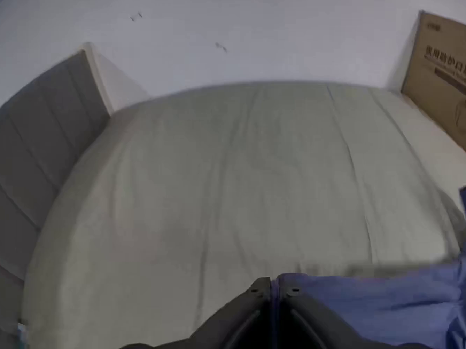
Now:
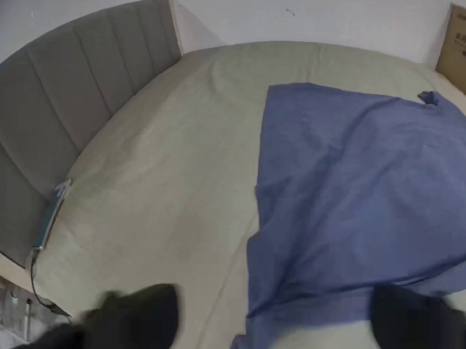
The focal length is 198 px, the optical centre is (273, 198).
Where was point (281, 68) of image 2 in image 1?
[193, 156]
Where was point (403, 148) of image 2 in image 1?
hidden
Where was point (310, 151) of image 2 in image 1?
out of view
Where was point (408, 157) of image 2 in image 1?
hidden
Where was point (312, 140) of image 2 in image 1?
hidden
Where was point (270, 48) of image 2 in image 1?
[196, 103]
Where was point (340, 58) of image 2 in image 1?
[277, 113]
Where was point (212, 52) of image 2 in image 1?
[135, 114]
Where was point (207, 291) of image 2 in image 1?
out of view
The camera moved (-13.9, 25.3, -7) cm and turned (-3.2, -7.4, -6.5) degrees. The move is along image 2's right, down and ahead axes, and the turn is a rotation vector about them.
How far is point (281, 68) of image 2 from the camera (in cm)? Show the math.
In image 1: (193, 156)
Lens distortion: too large to triangulate
Depth by eye ≈ 51.6 cm
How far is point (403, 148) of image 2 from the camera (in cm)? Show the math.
In image 1: hidden, so can't triangulate
Depth by eye ≈ 28.9 cm
